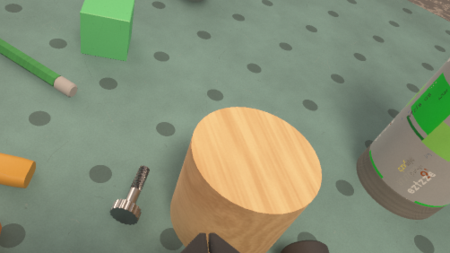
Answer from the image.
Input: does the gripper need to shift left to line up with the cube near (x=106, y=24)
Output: yes
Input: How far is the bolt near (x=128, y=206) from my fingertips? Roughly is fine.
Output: approx 5 cm
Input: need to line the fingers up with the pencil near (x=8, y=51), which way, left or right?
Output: Left.
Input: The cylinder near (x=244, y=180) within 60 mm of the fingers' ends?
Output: yes
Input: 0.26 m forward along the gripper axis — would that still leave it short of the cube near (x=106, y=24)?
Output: no
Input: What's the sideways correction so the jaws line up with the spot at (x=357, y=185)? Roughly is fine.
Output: Probably 10 cm to the right.
